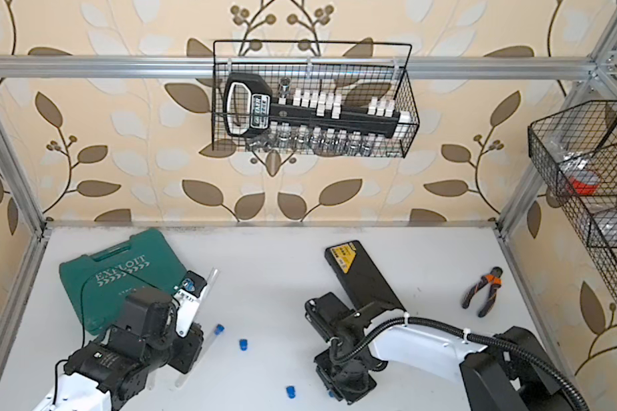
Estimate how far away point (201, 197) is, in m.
1.207
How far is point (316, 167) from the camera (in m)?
1.131
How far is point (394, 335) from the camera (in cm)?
65.1
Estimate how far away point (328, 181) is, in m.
1.171
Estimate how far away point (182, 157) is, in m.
1.115
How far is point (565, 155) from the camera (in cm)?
82.6
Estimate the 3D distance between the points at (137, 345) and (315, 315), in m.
0.308
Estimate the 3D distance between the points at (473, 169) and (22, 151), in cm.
102.9
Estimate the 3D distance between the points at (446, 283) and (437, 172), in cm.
25.7
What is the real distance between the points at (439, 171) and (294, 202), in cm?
33.9
